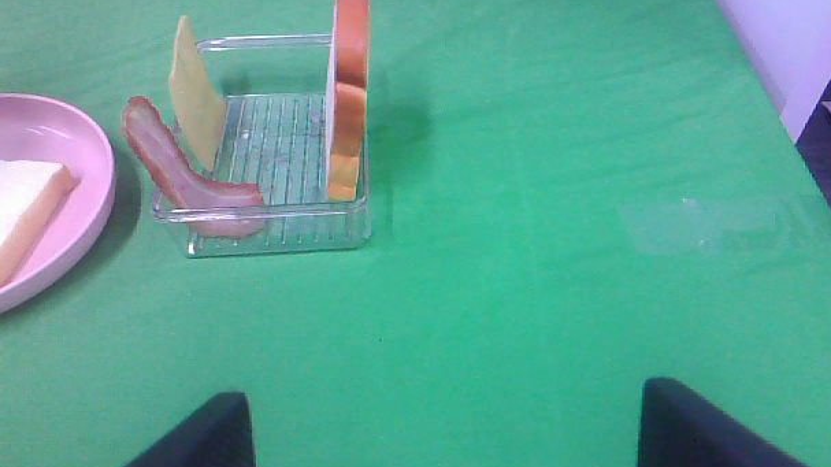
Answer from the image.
### How much lateral travel brings the tool tip in line with the bacon strip at pixel (186,189)?
Left: 6.2 inches

### How far apart sideways are the gripper tips and the cheese slice at pixel (34,186), and in what direction?
Left: 10.5 inches

### What's the along-axis gap between the gripper tips and the bacon strip at pixel (186,189)?
13.4 inches

### remaining TCP advance to the cheese slice at pixel (34,186)?
14.1 inches

